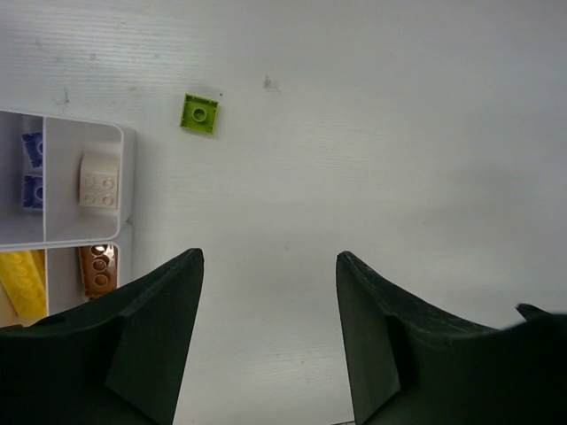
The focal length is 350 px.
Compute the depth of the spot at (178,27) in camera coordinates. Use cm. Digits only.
32.3

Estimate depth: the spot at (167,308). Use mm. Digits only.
106

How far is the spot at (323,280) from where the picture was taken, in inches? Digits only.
16.6

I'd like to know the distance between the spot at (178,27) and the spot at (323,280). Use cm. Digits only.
31.1

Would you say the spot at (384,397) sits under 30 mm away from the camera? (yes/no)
no

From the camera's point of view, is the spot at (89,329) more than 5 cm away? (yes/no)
yes

